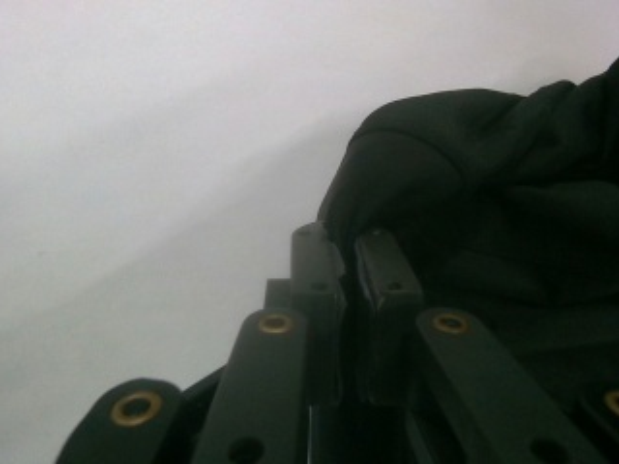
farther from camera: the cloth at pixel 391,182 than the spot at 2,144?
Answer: no
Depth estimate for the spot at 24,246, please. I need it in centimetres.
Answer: Around 14 centimetres.
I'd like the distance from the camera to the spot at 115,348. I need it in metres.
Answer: It's 0.13 metres away.
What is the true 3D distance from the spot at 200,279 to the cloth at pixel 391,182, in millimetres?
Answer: Around 75 millimetres.
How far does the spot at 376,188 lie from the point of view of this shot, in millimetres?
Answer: 133 millimetres, roughly.
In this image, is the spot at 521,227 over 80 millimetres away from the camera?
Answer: yes
